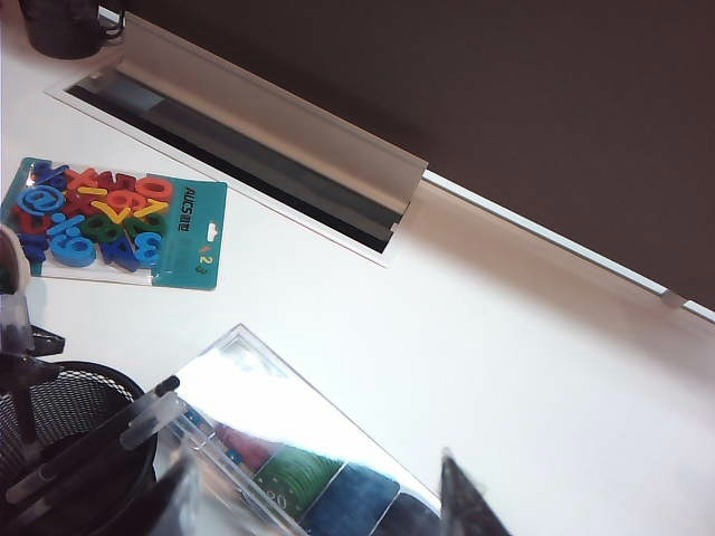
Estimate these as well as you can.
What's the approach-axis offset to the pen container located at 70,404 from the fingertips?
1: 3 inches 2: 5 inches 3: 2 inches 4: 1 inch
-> 2
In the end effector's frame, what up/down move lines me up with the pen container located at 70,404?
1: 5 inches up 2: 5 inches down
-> 2
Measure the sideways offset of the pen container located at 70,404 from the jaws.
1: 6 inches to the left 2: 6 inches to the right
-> 1
